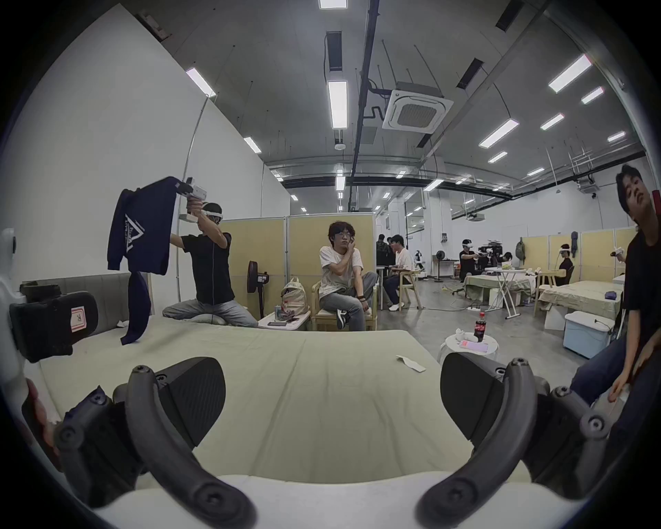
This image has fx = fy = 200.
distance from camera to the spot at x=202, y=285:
1.30m
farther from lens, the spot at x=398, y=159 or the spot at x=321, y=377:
The spot at x=398, y=159
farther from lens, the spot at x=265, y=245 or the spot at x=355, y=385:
The spot at x=265, y=245
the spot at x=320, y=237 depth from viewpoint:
2.16m
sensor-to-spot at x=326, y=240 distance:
2.16m
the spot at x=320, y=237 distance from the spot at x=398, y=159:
6.79m
